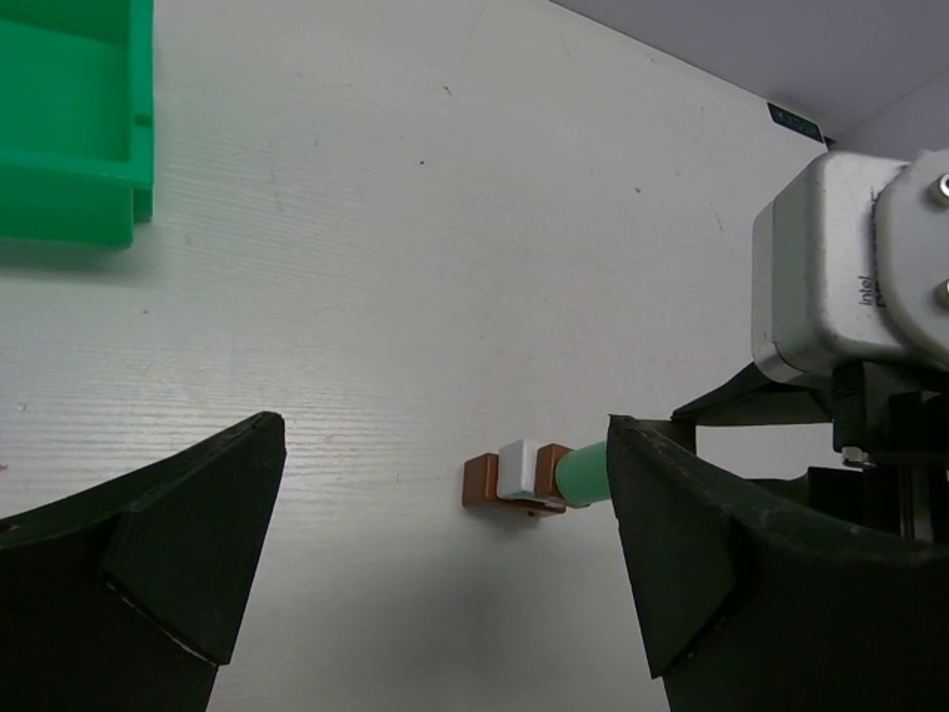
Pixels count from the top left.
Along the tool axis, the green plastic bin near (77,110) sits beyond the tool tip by 0.249 meters.
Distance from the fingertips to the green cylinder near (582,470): 0.170 meters.
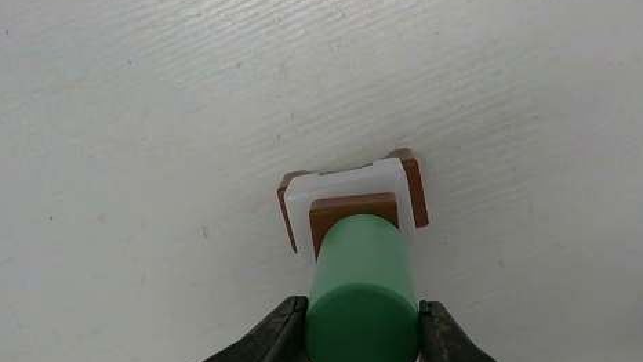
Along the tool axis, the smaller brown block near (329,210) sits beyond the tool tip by 0.045 meters.
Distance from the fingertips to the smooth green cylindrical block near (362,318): 0.018 meters.
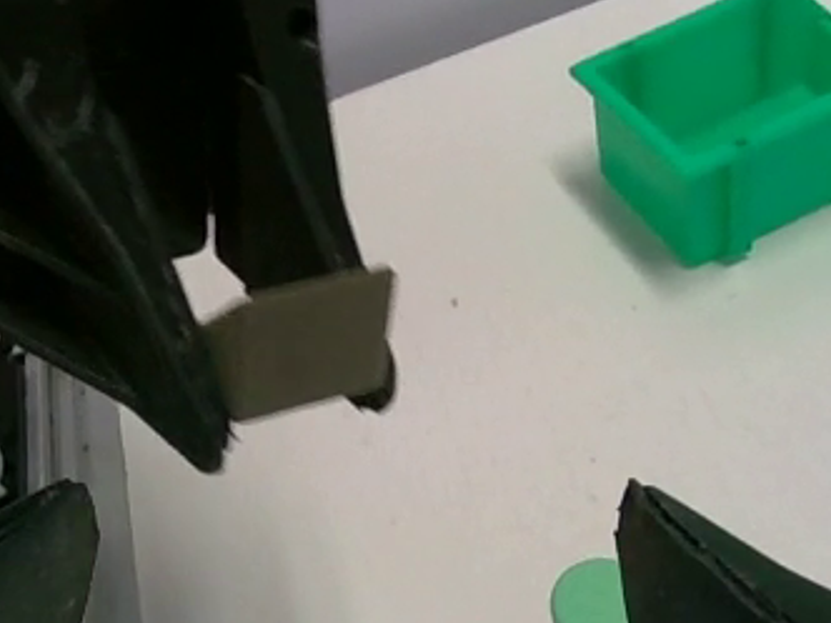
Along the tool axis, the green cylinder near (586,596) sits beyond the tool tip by 0.057 meters.
